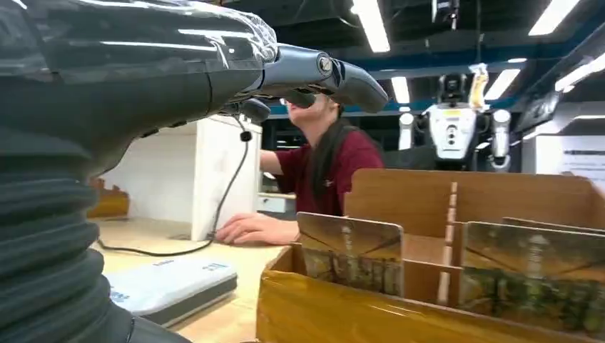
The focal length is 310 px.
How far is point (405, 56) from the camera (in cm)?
366.9
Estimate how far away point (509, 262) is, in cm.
13.7
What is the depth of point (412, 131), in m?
2.019
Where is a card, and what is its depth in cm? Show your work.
Pixel: (352, 246)
Edge pixels: (302, 247), (401, 260)
Size in the image = √((401 - 302)² + (260 - 247)²) = 100 px
Physical size ≈ 5.4 cm
Depth = focal length × physical size / size in the image = 310 × 5.4 / 100 = 16.7 cm
